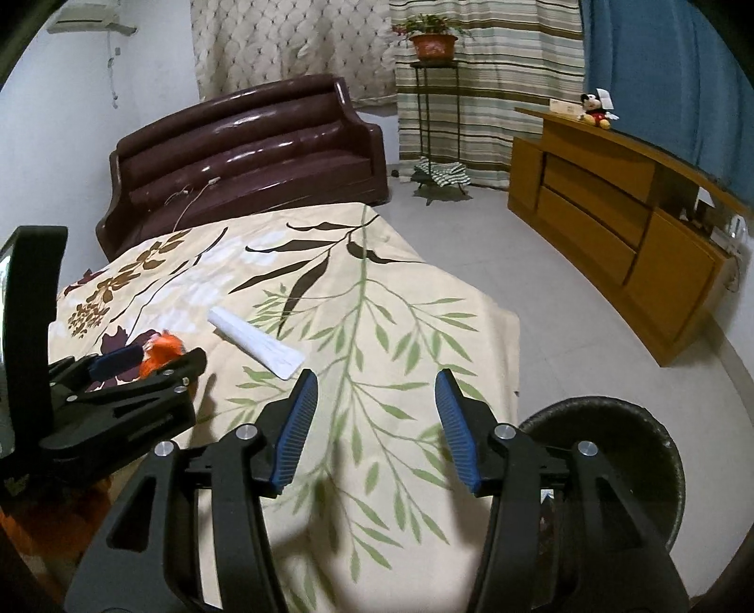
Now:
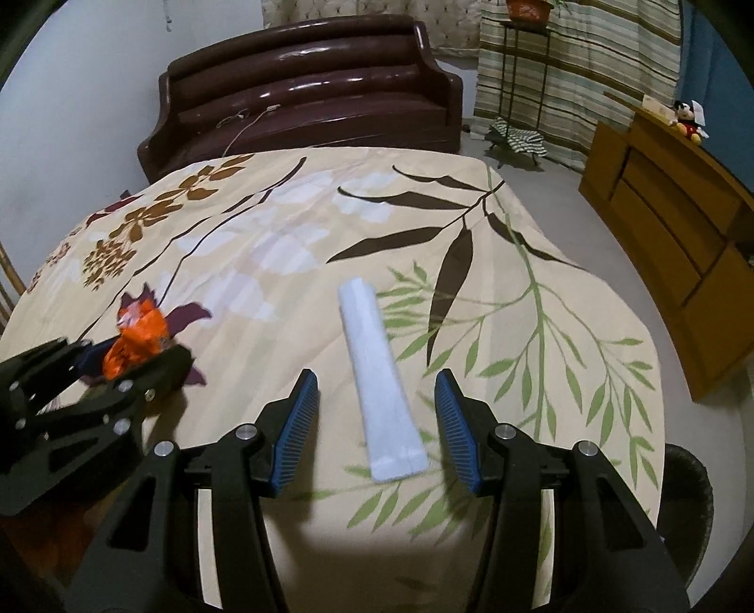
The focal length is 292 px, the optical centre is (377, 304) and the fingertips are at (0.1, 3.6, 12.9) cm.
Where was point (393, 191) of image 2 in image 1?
[282, 242]
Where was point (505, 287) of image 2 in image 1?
[339, 286]
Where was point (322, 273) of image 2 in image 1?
[224, 300]
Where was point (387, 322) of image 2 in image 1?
[255, 319]
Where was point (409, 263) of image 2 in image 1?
[278, 285]
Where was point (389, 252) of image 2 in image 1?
[268, 280]
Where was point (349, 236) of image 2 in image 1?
[245, 276]
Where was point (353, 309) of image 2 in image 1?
[218, 318]
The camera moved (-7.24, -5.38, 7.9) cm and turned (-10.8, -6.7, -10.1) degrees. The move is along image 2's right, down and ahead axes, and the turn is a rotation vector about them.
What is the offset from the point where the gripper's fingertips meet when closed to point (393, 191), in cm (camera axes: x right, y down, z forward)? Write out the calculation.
In image 1: (282, 242)
Lens distortion: too large to triangulate
Depth ≈ 25.4 cm
Right of the camera ≈ 1.5 cm
Down from the camera ≈ -10.4 cm
From the fingertips = (right, down, depth) - fingertips = (1.5, -10.4, 25.4) - (0.1, 3.6, 12.9) = (1.4, -14.0, 12.5) cm
Would the fingertips close on that exact spot? no
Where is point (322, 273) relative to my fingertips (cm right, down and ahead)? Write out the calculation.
In image 1: (224, 300)
Lens distortion: too large to triangulate
Depth ≈ 17.3 cm
Right of the camera = (x - centre x) × depth / focal length = (322 - 377) × 17.3 / 292 = -3.3 cm
Down from the camera = (y - centre y) × depth / focal length = (273 - 304) × 17.3 / 292 = -1.8 cm
From the fingertips = (right, down, depth) - fingertips = (-3.3, -1.8, 17.3) - (0.1, 3.6, 12.9) = (-3.4, -5.4, 4.4) cm
Would the fingertips close on that exact spot? no
